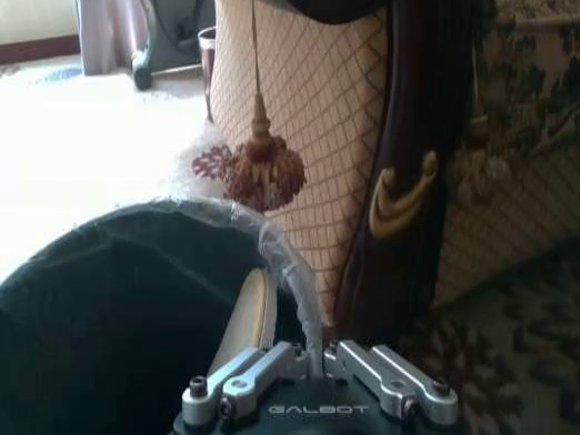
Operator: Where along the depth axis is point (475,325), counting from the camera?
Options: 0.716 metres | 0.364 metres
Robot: 0.716 metres
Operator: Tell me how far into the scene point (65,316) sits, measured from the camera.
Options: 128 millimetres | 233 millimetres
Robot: 233 millimetres
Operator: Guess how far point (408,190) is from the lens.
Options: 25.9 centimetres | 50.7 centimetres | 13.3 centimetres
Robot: 50.7 centimetres
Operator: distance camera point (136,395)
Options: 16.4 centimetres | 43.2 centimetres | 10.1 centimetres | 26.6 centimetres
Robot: 26.6 centimetres
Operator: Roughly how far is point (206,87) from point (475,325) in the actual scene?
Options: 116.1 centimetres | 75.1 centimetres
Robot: 116.1 centimetres
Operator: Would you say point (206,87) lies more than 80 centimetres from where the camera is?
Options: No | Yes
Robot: Yes
